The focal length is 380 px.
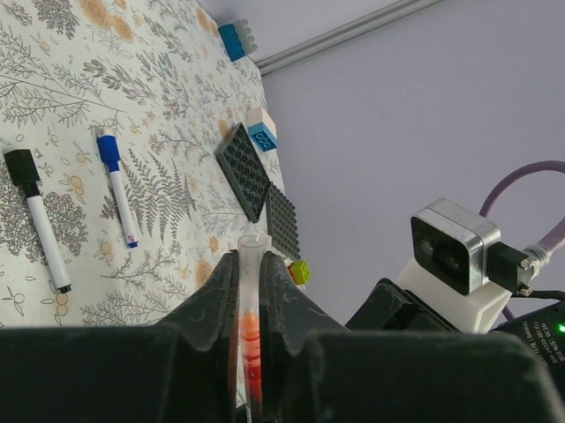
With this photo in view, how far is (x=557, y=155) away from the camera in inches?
27.85

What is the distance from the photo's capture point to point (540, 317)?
9.48 inches

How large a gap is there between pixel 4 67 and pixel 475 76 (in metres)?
0.785

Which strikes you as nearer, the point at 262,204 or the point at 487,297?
the point at 487,297

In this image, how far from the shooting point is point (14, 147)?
25.5cm

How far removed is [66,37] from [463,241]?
14.15 inches

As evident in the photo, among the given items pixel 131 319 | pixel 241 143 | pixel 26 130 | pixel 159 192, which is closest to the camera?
pixel 26 130

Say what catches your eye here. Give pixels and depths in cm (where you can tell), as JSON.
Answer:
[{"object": "translucent pen", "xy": [250, 330]}, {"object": "black-capped pen", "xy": [38, 216], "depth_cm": 25.1}, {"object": "blue-capped pen", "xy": [116, 185], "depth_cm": 33.2}]

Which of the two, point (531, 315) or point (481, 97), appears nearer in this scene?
point (531, 315)

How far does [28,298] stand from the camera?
23.8cm

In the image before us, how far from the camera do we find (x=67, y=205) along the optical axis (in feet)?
0.936

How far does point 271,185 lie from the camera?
0.714 metres

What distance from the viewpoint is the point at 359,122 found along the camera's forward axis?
0.833m

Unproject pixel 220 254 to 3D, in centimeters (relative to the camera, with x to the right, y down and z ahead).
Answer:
(-8.2, 5.6, 49.2)

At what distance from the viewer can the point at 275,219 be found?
2.252ft

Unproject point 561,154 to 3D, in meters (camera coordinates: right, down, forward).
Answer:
(0.498, -0.102, 0.707)

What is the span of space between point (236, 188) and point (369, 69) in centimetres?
46.0

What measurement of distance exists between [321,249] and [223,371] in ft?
2.572
